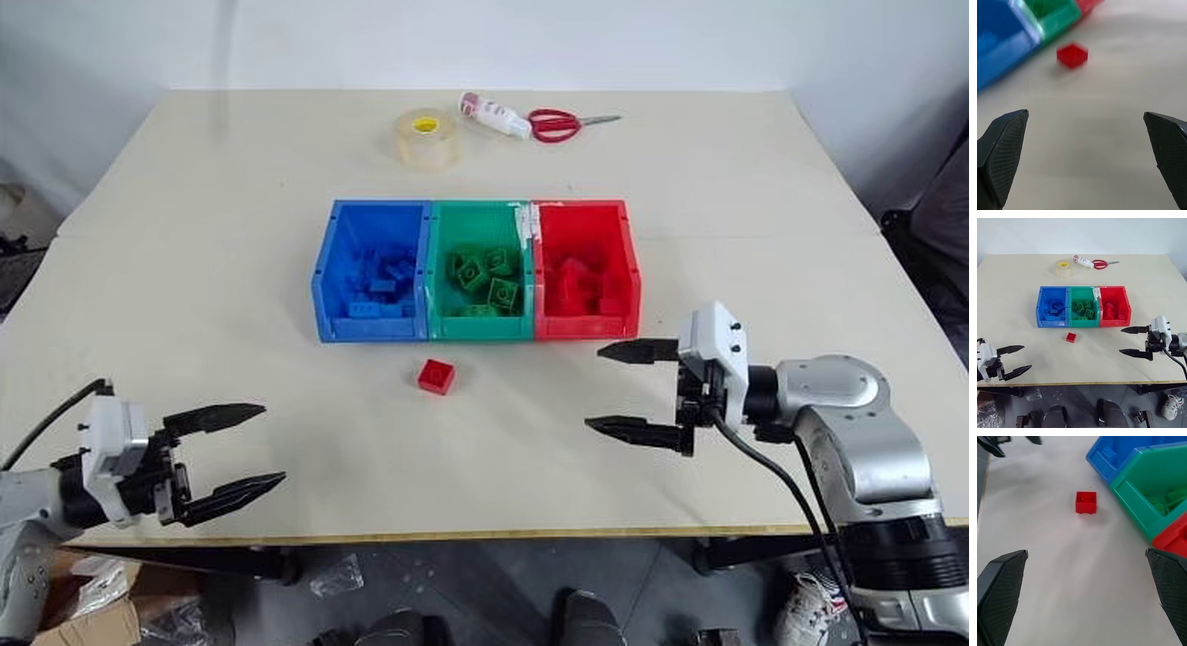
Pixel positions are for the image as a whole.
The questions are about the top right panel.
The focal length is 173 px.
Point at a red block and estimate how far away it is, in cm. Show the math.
Location: (1072, 54)
Edge pixels: (1060, 62), (1085, 48)
Apparent size = sqrt((1085 - 1060)**2 + (62 - 48)**2) = 29 px
Actual size ~ 4.1 cm
Depth = focal length * actual size / apparent size = 173 * 4.1 / 29 = 24.5 cm
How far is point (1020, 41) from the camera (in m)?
0.217
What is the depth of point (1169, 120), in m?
0.079
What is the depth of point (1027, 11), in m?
0.231
